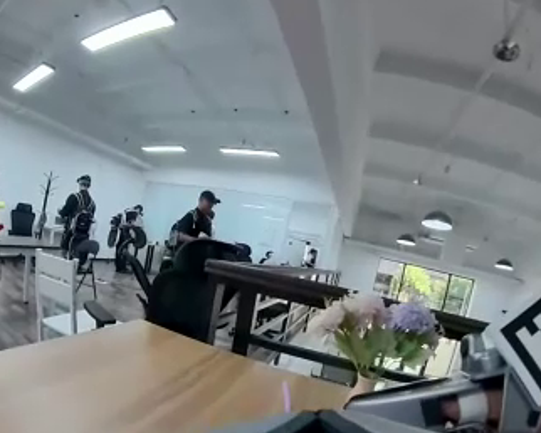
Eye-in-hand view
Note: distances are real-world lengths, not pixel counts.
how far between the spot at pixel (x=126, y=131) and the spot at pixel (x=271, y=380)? It's about 7.08 m.
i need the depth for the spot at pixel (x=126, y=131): Around 6.15 m.
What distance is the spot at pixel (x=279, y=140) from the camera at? Roughly 5.84 m.
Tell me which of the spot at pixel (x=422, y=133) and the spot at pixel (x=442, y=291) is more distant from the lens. My answer is the spot at pixel (x=442, y=291).
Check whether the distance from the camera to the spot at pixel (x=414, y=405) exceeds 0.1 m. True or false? True.
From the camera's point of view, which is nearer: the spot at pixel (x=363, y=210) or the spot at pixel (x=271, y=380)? The spot at pixel (x=271, y=380), it seems.
